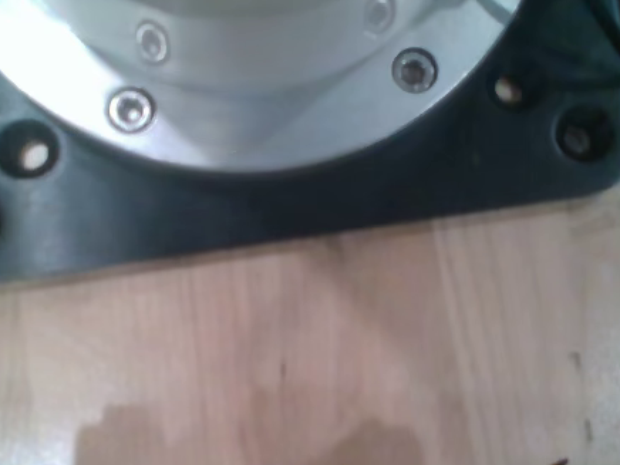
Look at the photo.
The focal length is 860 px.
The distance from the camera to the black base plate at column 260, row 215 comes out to sixteen centimetres.
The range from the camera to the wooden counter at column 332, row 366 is eighteen centimetres.
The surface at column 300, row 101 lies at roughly fourteen centimetres from the camera.
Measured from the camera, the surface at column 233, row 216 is sixteen centimetres away.
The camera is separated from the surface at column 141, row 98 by fifteen centimetres.
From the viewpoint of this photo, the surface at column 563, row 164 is eighteen centimetres away.
